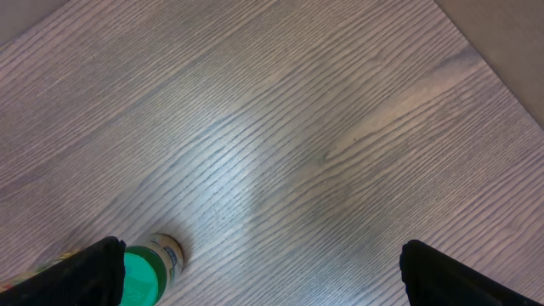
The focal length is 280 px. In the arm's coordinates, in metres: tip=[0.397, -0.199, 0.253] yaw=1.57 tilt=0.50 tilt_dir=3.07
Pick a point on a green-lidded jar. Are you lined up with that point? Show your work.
Green-lidded jar: pixel (154, 257)
Going straight down, the gripper lands at: (262, 193)
Offset right in the picture ≈ -0.109 m
Offset up in the picture ≈ -0.059 m
Picture right, in the arm's axes = (cos(yaw), sin(yaw)) = (cos(1.57), sin(1.57)) = (0.001, 1.000)
Picture up, in the arm's axes = (-sin(yaw), cos(yaw)) = (-1.000, 0.001)
Move = offset right × picture right + offset up × picture up = -0.109 × (0.001, 1.000) + (-0.059) × (-1.000, 0.001) = (0.059, -0.109) m
Target = tip + move = (0.397, -0.199) + (0.059, -0.109) = (0.456, -0.308) m
Distance to move = √(0.059² + (-0.109)²) = 0.124 m
Lined up (within 0.02 m)? 0.124 ≥ 0.02, so no
